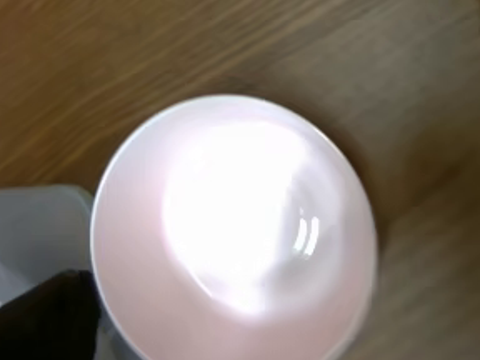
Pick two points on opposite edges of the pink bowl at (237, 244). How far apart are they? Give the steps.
True size ≈ 12.1 cm
Edge pixels: (90, 247), (377, 247)
Size in the image = 377 - 90 = 287 px
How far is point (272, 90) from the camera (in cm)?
25.9
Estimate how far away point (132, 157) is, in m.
0.23
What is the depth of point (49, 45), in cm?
28.1
